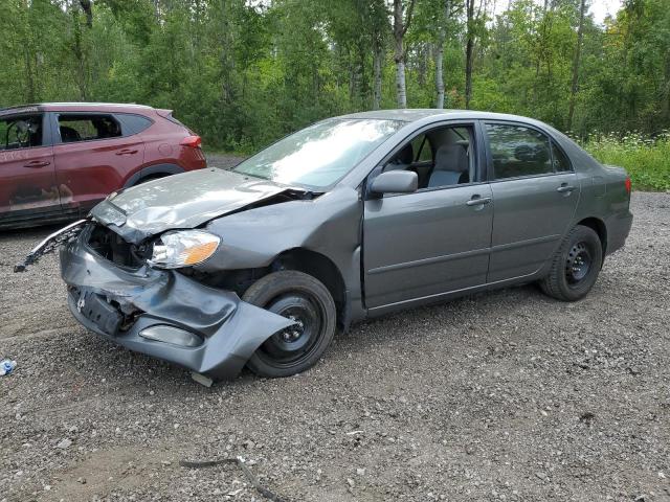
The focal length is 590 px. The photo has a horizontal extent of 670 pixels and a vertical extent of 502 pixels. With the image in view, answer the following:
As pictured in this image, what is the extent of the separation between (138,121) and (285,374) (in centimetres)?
531

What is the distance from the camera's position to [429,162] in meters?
4.86

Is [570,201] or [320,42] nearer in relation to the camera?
[570,201]

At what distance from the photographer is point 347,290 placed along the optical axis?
3891mm

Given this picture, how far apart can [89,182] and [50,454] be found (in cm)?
508

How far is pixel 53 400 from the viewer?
340cm

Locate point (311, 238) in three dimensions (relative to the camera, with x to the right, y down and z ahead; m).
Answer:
(-0.14, -0.07, 3.63)

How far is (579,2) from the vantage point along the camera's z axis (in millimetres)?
26438

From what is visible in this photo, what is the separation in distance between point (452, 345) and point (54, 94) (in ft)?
58.6

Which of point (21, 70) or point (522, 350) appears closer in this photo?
point (522, 350)

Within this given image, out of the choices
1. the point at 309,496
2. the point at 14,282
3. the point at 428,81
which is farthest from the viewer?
the point at 428,81

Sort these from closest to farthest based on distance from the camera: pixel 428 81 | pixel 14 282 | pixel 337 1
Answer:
pixel 14 282 → pixel 337 1 → pixel 428 81

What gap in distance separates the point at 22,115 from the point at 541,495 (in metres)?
7.08

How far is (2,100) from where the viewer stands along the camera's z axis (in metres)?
17.5

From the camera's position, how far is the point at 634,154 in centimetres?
1406

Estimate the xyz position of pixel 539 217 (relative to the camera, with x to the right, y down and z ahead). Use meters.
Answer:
(1.67, -0.28, 4.81)

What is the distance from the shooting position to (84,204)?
24.2 feet

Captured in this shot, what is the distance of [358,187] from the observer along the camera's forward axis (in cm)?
390

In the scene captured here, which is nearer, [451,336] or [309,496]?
[309,496]

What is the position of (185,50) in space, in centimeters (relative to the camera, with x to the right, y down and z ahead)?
(-459, -617, 1817)

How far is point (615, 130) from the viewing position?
75.0 ft

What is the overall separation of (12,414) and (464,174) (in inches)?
134

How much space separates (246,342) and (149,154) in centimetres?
510
